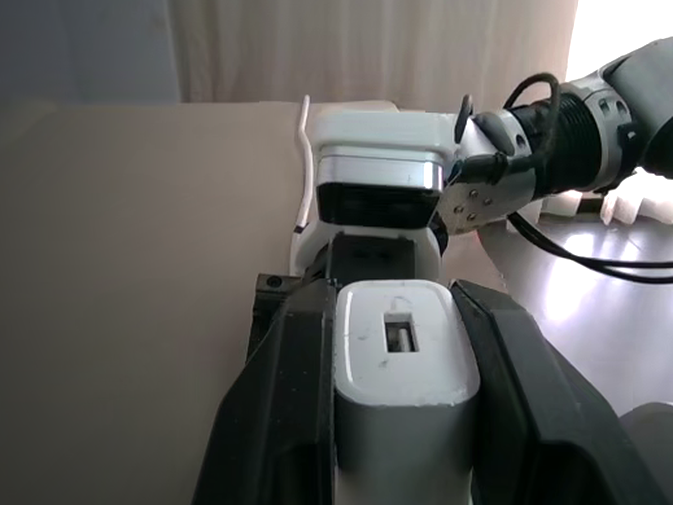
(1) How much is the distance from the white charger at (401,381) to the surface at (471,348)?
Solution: 1.3 cm.
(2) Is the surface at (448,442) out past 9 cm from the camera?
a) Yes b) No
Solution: b) No
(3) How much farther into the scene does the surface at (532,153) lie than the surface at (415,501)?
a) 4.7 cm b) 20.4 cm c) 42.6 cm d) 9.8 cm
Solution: b) 20.4 cm
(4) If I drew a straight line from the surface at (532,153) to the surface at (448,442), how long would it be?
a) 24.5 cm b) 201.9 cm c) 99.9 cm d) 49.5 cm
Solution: a) 24.5 cm
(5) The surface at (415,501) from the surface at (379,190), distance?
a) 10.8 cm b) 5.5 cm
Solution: a) 10.8 cm
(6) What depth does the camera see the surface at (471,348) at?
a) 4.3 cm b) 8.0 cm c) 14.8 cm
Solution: b) 8.0 cm
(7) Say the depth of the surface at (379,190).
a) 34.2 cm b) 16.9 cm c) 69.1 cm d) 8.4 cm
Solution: b) 16.9 cm
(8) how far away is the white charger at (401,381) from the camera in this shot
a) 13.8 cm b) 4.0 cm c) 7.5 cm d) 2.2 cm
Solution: c) 7.5 cm
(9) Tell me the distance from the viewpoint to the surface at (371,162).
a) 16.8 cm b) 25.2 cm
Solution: a) 16.8 cm
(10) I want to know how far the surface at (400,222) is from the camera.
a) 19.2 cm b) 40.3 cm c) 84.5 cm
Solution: a) 19.2 cm
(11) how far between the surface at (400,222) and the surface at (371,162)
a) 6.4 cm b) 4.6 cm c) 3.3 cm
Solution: c) 3.3 cm
